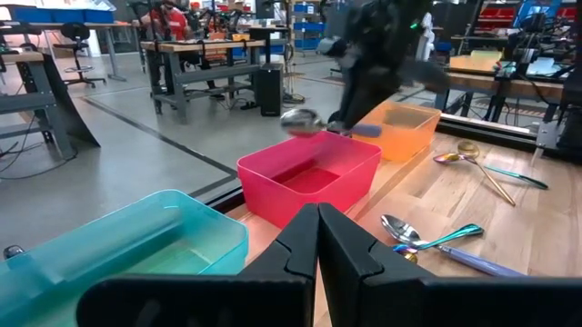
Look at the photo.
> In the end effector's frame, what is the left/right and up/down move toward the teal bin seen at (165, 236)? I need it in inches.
left: 5.7 inches and down: 4.7 inches
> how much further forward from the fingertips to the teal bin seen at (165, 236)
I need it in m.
0.169 metres
